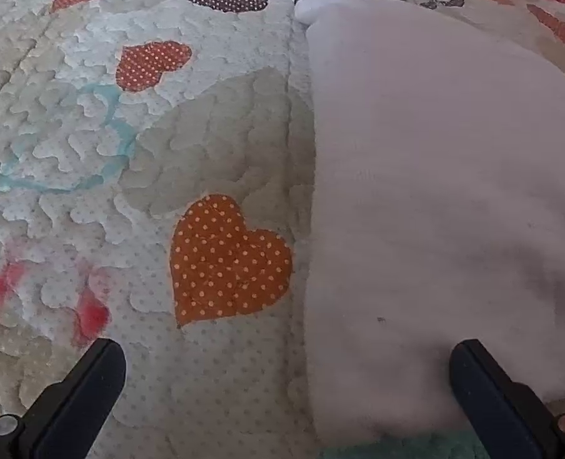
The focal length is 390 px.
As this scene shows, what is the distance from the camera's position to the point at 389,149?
0.135 m

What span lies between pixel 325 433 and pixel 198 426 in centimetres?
4.5

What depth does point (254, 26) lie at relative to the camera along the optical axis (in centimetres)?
25.9

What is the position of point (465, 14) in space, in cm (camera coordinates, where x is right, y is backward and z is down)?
(17.7, -30.1, -20.9)

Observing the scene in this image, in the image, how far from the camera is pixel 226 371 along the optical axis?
13.1 cm

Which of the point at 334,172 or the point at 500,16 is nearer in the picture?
the point at 334,172

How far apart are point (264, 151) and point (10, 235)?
0.440 ft

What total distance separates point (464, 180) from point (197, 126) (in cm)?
13.7

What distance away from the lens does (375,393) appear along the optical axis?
10.4 cm

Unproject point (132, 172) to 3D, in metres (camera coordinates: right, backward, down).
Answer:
(-0.074, -0.179, -0.028)

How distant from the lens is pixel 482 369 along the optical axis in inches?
3.39

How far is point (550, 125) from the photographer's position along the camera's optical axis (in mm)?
157

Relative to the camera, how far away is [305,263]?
6.20 inches

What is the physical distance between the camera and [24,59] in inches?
9.27

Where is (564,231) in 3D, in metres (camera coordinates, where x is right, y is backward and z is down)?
(0.110, -0.121, 0.001)

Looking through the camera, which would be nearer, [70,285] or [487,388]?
[487,388]

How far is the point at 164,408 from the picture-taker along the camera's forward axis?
0.121 m

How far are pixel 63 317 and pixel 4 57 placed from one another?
0.820ft

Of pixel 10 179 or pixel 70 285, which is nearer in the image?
pixel 70 285

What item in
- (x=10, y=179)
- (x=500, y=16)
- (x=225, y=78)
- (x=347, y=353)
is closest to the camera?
(x=347, y=353)

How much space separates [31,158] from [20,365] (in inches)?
4.67

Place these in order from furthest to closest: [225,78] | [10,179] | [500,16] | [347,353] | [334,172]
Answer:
1. [500,16]
2. [225,78]
3. [10,179]
4. [334,172]
5. [347,353]

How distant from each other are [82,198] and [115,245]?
3.6 cm
